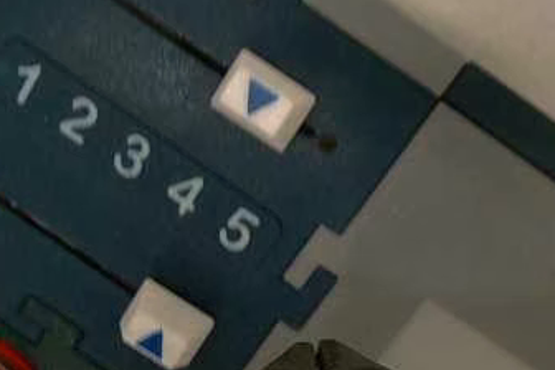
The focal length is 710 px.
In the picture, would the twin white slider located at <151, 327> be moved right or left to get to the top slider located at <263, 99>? right
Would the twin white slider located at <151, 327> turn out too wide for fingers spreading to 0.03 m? no
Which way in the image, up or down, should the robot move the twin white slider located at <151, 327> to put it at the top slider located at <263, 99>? up
